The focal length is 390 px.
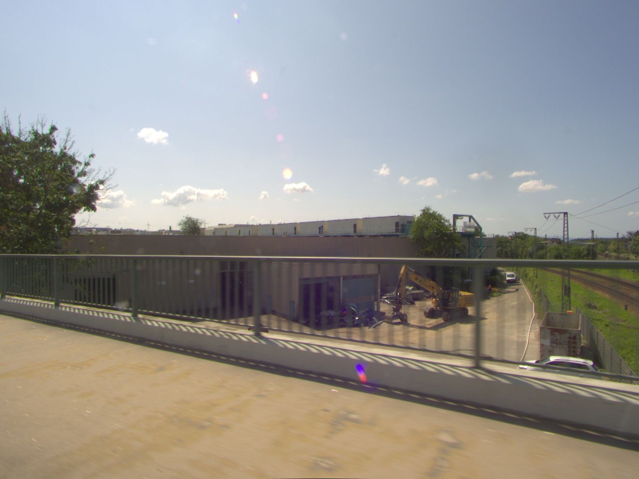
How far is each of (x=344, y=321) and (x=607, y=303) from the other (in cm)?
4395

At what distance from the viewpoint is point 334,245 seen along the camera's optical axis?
6026 centimetres

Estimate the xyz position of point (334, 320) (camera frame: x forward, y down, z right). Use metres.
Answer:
(41.71, 8.37, 1.61)

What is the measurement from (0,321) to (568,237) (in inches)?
2168

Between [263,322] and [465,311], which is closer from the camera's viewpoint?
[263,322]

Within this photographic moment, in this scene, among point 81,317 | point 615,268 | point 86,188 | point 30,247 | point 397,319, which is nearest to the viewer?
point 615,268

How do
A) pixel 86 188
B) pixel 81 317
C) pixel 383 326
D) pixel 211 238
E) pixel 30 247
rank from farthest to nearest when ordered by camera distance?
pixel 211 238 → pixel 383 326 → pixel 86 188 → pixel 30 247 → pixel 81 317

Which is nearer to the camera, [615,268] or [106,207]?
[615,268]

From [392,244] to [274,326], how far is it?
33.3m

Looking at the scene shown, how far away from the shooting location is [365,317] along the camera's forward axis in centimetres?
4265

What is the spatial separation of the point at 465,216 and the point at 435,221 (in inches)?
485

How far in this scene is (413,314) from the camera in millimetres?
47898

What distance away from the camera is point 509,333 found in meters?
38.2

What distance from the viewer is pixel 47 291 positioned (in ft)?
25.0

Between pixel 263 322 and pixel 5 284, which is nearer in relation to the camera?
pixel 5 284

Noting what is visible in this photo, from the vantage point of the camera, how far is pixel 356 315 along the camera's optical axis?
139 feet

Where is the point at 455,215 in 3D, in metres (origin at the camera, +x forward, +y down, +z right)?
(74.28, -4.38, 25.62)

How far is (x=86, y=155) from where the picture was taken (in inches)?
736

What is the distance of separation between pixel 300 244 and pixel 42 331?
166 ft

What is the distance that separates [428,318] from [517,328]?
9304 mm

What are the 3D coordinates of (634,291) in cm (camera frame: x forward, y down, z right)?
(7417, 959, 5964)

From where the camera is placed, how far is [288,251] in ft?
183

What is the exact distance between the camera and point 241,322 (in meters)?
41.9
